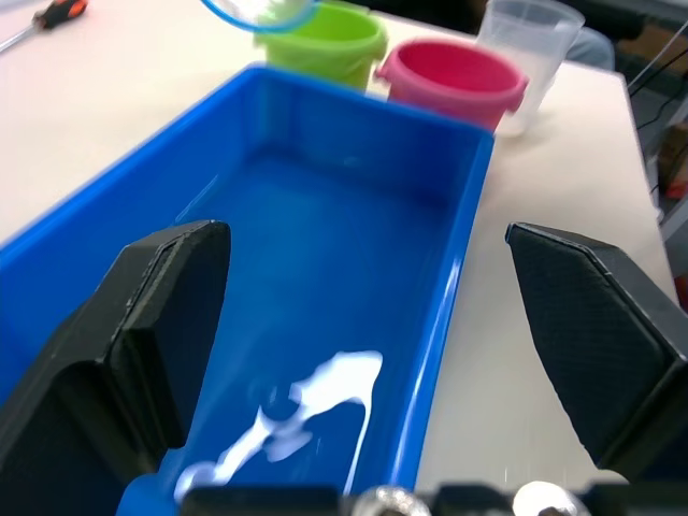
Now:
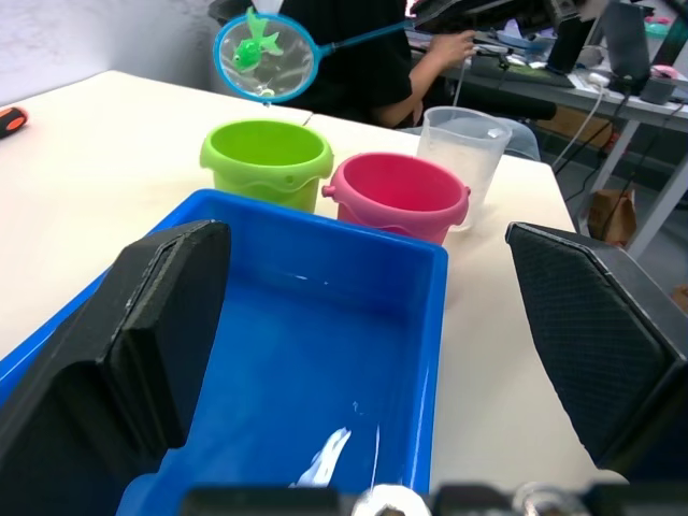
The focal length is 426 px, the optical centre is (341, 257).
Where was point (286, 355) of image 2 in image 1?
[326, 226]
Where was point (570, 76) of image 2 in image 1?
out of view
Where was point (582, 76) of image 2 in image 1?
out of view
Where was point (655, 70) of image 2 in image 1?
out of view
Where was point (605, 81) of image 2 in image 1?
out of view
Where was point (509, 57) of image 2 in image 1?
out of view
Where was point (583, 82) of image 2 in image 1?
out of view
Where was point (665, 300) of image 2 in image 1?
on the gripper
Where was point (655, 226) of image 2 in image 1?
out of view
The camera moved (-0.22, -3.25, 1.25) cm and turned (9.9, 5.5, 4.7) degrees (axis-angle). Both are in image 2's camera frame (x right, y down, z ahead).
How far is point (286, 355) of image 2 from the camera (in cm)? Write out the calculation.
Same point in image 1: (326, 226)
Lens distortion: small
Without the rotation = (326, 226) rotated by (-9.9, -5.5, -4.7) degrees = (285, 303)
Shift in y = 303 - 355 = -52 px
Pixels from centre = 303 - 257 = 46 px
Depth = (focal length * move down - pixels from centre * move ahead) / shift = (426 * (-3.25) - 46 * 1.25) / (-52) = (-1384.5 - 57.5) / (-52) = -1442 / (-52) = 27.7 cm
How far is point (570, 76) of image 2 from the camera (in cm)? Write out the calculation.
Same point in image 1: out of view, so can't triangulate
Depth by eye: about 109.3 cm
